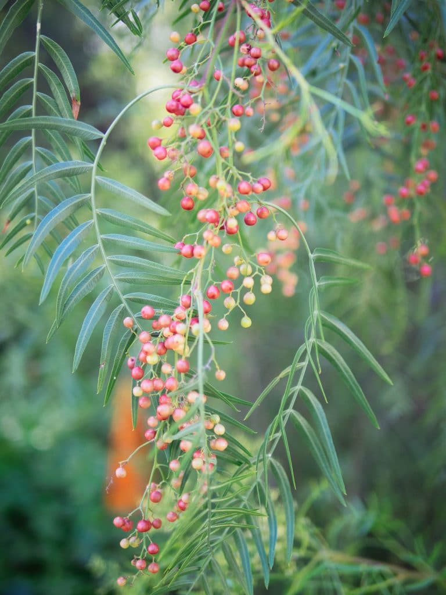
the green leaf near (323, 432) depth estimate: 31.1 centimetres
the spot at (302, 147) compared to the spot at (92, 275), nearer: the spot at (92, 275)
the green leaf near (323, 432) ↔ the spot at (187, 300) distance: 7.8 centimetres
